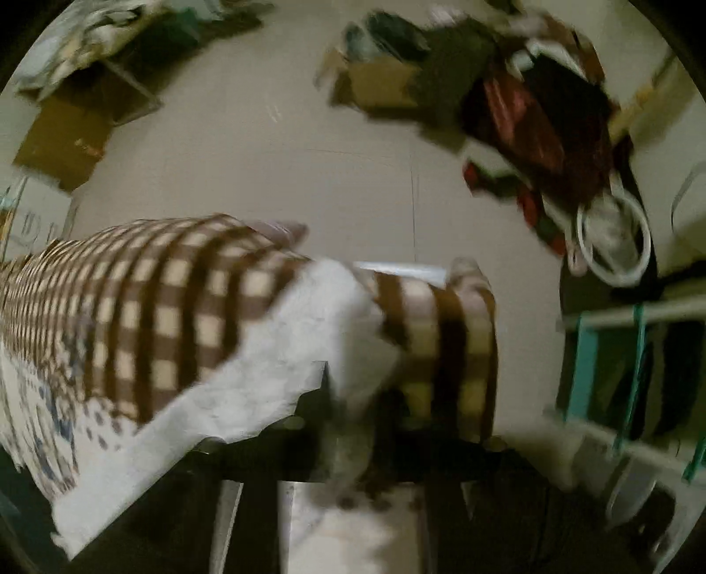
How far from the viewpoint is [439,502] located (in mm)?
45

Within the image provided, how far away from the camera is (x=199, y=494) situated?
0.146 ft
